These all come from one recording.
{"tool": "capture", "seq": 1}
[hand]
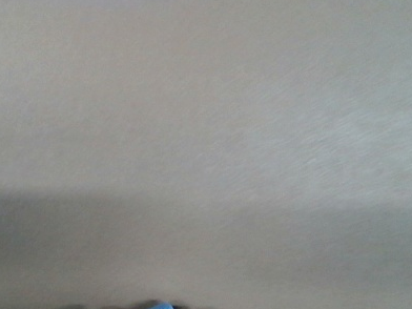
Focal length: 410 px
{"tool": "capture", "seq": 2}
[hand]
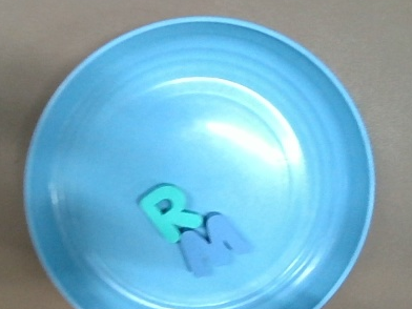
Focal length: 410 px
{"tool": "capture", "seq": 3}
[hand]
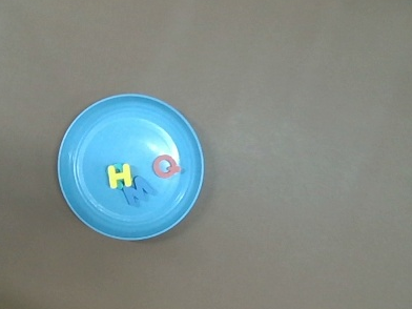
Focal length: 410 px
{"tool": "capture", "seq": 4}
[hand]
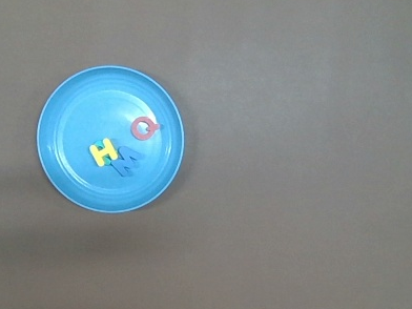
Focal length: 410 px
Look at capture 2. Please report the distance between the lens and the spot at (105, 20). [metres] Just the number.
0.237
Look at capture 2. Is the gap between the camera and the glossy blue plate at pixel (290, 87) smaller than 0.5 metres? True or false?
True
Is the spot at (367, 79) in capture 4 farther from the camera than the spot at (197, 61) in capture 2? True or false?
True
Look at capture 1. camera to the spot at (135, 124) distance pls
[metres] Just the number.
0.169
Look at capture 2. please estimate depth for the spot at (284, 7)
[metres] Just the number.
0.247
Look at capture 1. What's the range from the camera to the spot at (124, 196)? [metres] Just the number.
0.166
